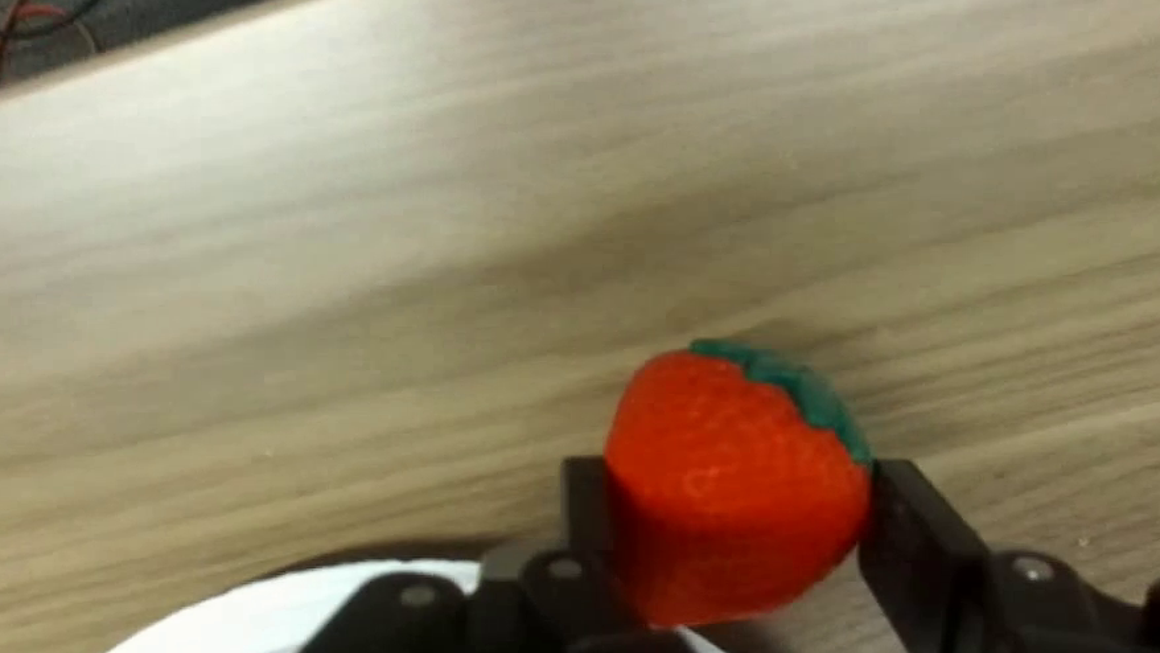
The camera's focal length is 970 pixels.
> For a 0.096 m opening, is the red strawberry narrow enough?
Yes.
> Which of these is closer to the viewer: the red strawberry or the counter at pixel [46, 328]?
red strawberry
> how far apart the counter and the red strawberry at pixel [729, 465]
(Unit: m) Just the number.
0.15
